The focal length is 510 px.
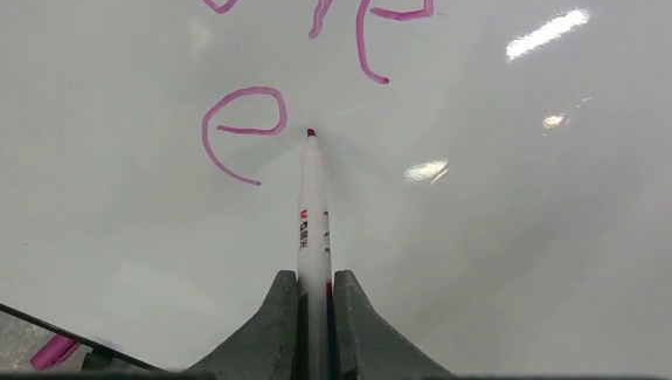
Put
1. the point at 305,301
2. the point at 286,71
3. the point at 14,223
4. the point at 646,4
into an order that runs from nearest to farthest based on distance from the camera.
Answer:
the point at 305,301 → the point at 646,4 → the point at 286,71 → the point at 14,223

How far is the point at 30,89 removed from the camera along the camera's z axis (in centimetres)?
20.7

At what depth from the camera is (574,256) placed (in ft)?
0.686

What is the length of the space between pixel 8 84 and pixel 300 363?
19.3 centimetres

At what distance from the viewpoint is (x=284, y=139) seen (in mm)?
202

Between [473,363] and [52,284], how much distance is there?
0.756ft

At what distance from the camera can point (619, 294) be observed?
215mm

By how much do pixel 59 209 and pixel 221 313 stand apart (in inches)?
3.74

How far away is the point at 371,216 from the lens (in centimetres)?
21.5

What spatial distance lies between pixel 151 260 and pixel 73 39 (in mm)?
108

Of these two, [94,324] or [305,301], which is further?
[94,324]

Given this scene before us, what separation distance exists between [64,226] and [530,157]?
21.6 centimetres

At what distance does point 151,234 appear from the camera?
24.0cm

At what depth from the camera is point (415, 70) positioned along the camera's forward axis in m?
0.179

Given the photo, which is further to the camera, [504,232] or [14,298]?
[14,298]

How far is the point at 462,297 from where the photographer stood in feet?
0.756

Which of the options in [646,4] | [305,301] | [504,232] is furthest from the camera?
[504,232]

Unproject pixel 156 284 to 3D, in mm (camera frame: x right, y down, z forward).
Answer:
(-94, 49, 258)

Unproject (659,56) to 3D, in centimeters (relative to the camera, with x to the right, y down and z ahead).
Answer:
(10.3, -4.2, 16.4)

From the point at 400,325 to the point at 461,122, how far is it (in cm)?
11.0

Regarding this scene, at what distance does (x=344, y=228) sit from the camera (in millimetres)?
220

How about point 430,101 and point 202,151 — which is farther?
point 202,151

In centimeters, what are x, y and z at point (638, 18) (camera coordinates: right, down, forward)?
(9.3, -5.3, 16.0)
